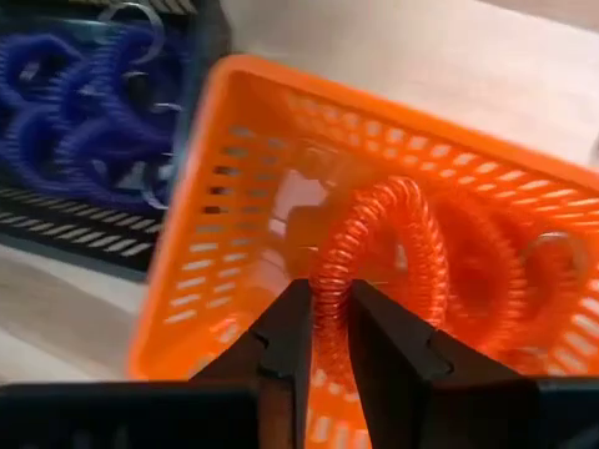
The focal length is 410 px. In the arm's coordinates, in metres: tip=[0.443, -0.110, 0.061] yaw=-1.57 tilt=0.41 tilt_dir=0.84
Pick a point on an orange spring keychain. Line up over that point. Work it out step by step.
Orange spring keychain: at (388, 250)
Spot straight below the gripper: (331, 294)
Offset right in the picture ≈ 0.011 m
Offset up in the picture ≈ 0.006 m
Picture right, in the arm's axes = (cos(yaw), sin(yaw)) = (cos(-1.57), sin(-1.57)) = (0.001, -1.000)
Picture up, in the arm's axes = (-sin(yaw), cos(yaw)) = (1.000, 0.001)
Move = offset right · picture right + offset up · picture up = 0.011 · (0.001, -1.000) + 0.006 · (1.000, 0.001) = (0.006, -0.011) m
Target = tip + move = (0.443, -0.110) + (0.006, -0.011) = (0.449, -0.121) m
Distance to move = √(0.006² + (-0.011)²) = 0.013 m
Already lined up (within 0.02 m)? 0.013 < 0.02, so yes
